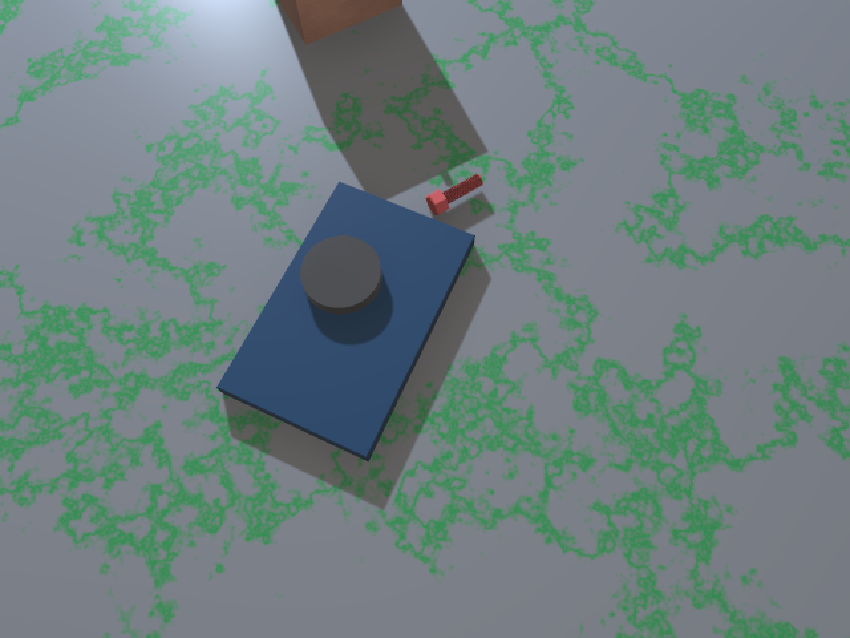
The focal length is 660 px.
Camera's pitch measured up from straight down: 22 deg
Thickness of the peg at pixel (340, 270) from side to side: 43 mm
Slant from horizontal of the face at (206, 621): 0 deg
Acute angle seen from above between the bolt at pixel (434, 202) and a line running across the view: 32 deg
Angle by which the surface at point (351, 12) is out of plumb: 0 deg
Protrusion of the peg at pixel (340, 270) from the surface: 9 mm
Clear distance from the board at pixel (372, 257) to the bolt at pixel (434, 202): 6 mm
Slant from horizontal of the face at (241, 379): 0 deg
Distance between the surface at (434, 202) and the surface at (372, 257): 52 mm
